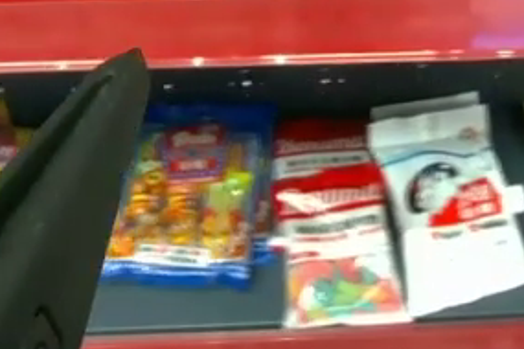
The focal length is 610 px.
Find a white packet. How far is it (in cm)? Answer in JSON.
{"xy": [464, 254], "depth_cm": 62.1}
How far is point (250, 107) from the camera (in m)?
0.75
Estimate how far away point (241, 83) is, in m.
0.75
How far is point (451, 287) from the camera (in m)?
0.61
